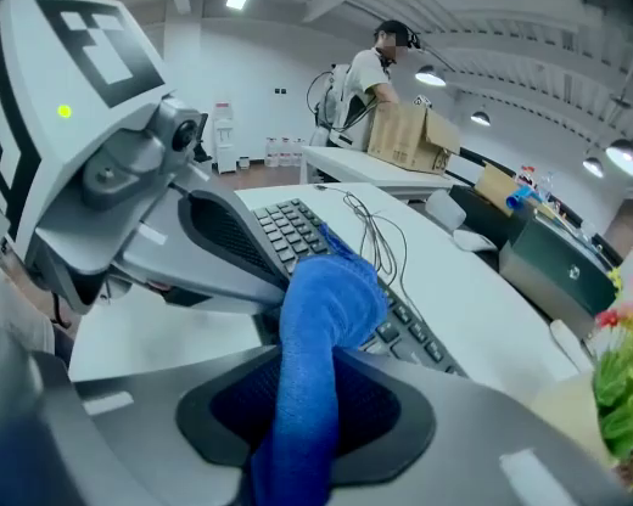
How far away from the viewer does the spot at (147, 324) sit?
About 13.3 cm
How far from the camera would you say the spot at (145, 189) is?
About 6.0 cm
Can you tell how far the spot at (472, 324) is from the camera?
About 17.5 cm
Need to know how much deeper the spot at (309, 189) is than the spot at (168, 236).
About 35.9 cm
